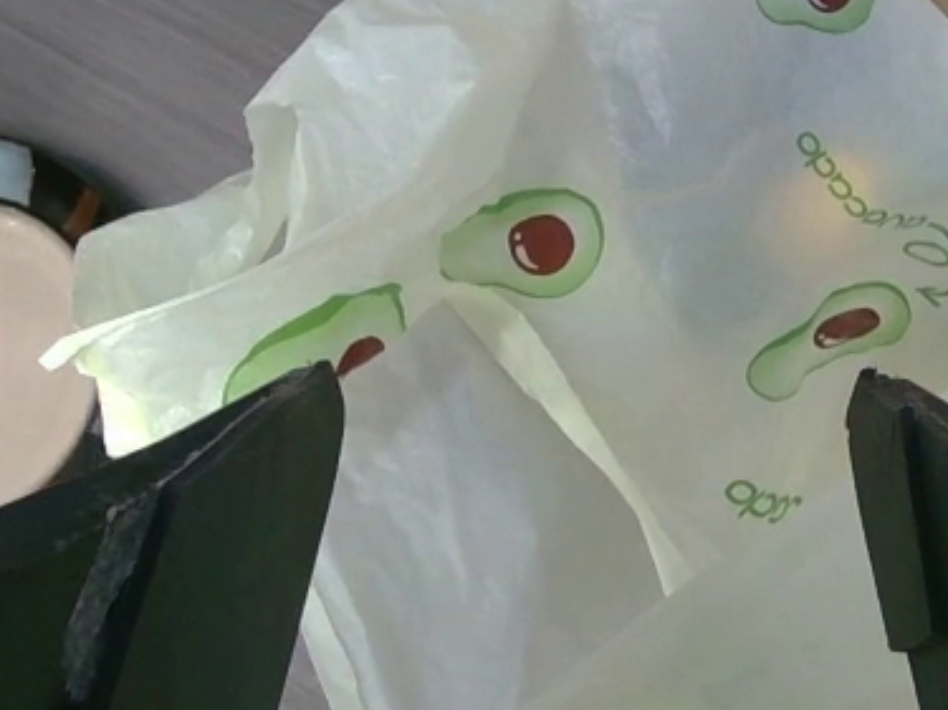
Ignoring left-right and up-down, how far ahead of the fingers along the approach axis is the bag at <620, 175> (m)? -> 0.168
